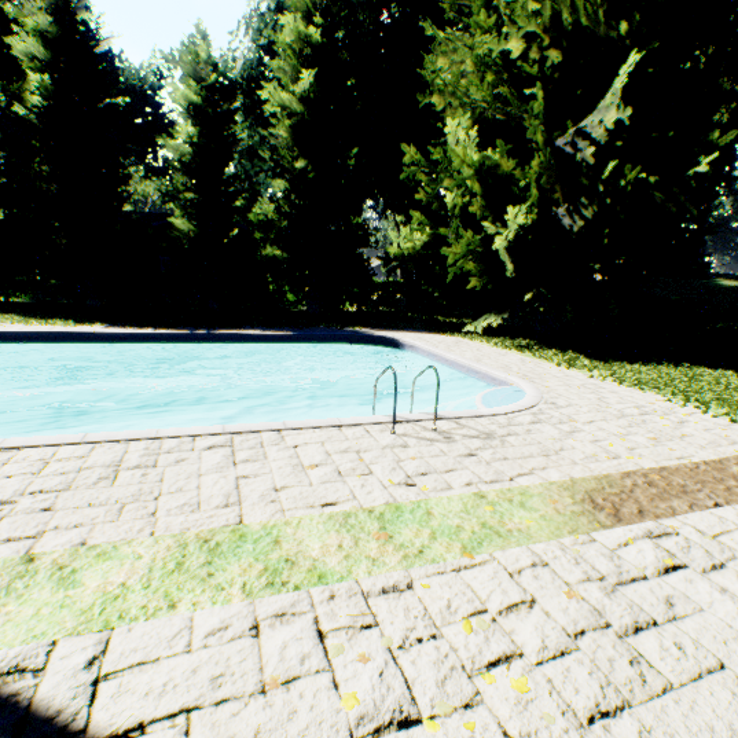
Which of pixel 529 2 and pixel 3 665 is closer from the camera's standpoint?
pixel 3 665

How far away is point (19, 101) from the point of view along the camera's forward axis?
33854mm

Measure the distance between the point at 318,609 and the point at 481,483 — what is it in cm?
261

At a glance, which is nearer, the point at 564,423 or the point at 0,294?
the point at 564,423

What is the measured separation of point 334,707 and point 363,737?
220 millimetres

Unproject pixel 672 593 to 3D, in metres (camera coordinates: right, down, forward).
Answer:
(2.33, 1.73, 3.22)

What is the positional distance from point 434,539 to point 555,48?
660 inches

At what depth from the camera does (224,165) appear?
858 inches

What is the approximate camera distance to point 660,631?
2.83 meters

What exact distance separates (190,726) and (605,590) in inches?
115

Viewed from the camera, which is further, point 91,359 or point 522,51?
point 522,51

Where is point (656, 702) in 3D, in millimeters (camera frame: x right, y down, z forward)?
(1612, 1877, 2320)

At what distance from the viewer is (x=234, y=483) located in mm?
4693

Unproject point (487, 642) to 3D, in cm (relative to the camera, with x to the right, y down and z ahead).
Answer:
(76, 175, 270)

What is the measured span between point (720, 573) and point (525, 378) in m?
7.39

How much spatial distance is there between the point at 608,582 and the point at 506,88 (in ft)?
58.5

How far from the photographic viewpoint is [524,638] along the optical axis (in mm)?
2744

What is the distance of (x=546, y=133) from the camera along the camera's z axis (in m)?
14.1

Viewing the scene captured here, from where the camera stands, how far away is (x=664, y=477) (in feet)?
17.4

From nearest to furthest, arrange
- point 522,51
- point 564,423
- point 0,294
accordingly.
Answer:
point 564,423, point 522,51, point 0,294

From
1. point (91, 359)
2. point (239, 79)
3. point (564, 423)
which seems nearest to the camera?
point (564, 423)

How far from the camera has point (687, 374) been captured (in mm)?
12053

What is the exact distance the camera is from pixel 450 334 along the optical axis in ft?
60.3
